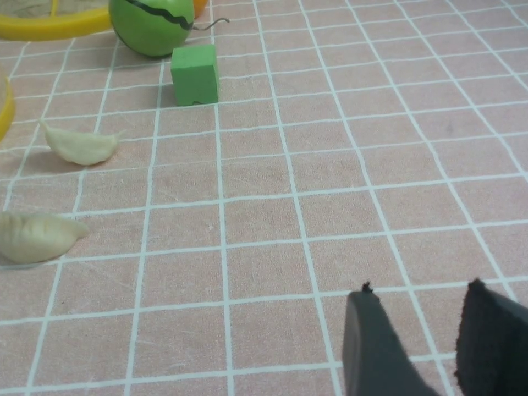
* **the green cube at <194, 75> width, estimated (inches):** 1.4
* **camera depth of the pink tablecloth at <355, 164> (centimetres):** 34.1
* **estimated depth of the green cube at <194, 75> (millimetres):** 395
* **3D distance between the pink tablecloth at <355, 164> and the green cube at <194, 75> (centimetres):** 14.6
